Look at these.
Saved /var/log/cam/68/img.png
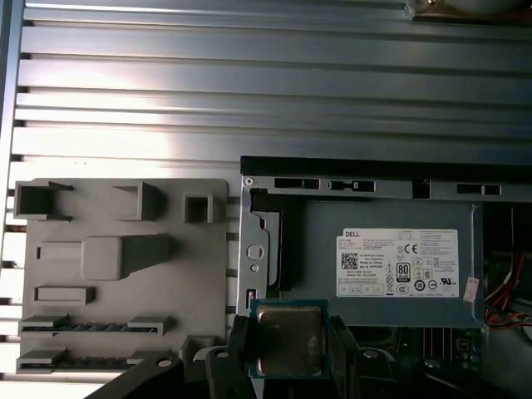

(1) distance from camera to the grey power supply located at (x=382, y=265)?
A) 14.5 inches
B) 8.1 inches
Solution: B
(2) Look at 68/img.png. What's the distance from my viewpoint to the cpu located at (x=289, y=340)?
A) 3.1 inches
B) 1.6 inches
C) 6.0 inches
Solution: C
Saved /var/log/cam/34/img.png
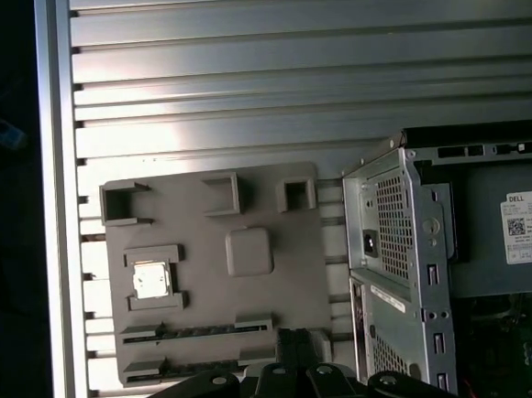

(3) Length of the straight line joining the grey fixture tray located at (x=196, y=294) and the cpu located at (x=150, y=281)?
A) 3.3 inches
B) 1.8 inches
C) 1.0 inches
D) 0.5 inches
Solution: B
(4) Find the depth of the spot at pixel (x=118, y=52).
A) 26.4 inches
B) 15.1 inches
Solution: B
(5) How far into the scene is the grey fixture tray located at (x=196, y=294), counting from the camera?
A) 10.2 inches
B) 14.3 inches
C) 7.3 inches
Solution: B
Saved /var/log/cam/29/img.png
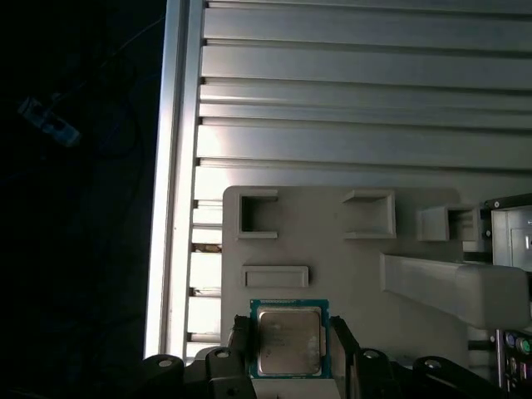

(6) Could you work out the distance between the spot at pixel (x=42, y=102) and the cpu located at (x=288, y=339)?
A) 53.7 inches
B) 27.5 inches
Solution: A
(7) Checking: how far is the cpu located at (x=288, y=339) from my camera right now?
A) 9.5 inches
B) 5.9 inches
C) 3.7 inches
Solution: B
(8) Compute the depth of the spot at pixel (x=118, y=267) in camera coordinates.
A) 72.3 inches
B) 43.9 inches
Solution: B
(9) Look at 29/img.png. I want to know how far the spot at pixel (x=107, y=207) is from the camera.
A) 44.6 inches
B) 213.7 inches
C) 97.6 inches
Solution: A
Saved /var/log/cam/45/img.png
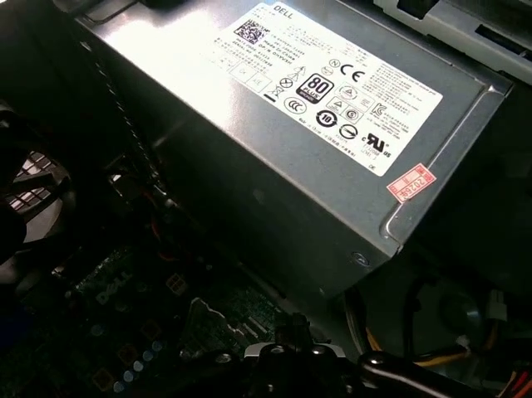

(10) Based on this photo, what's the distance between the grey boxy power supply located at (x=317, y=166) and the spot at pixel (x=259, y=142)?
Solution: 0.8 inches
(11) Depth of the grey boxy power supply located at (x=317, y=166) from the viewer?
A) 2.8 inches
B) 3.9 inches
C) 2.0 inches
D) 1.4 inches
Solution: B
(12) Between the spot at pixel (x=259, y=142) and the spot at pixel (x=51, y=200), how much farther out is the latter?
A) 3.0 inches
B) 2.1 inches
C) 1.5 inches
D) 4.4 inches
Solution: B
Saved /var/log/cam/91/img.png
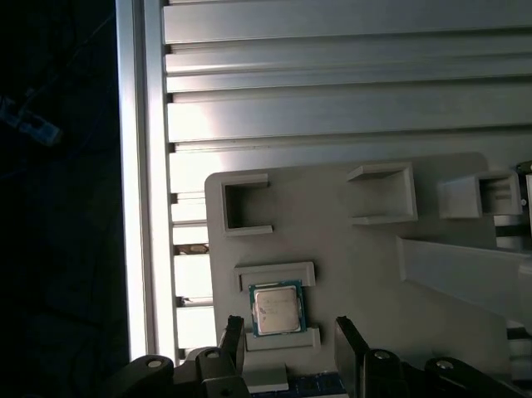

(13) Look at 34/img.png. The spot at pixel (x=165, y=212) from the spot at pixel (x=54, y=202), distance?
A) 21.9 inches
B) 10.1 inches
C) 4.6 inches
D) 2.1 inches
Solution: C
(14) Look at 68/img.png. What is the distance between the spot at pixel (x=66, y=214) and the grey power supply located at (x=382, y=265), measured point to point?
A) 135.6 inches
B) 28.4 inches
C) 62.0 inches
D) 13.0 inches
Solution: D
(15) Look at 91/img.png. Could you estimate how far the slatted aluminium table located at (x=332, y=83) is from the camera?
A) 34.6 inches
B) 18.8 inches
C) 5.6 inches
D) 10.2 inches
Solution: D
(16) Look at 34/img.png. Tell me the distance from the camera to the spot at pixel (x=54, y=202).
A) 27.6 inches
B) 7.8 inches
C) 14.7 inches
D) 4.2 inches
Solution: C
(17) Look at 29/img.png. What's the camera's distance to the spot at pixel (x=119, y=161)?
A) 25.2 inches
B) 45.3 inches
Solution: B
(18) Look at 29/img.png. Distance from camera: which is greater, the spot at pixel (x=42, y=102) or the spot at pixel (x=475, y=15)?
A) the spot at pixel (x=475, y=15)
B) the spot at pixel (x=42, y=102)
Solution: B
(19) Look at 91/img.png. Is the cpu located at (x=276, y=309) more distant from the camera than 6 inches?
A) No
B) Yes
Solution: B
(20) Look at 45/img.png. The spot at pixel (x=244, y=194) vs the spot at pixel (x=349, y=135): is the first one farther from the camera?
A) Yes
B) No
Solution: A
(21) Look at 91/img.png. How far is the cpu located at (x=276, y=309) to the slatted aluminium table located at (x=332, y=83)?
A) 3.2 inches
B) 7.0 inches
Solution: B
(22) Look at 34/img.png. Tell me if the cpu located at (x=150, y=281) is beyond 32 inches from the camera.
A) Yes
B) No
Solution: B
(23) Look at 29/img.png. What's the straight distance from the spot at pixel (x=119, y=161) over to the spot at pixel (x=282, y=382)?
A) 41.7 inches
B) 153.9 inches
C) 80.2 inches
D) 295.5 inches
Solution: A
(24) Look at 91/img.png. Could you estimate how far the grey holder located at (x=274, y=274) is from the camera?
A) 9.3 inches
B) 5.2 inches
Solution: A
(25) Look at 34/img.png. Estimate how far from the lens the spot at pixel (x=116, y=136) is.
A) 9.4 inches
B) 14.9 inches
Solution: B
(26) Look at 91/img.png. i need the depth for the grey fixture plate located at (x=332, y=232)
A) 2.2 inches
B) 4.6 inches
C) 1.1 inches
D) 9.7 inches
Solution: D
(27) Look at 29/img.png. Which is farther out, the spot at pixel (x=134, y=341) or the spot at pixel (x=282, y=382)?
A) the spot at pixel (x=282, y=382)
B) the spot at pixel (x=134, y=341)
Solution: B
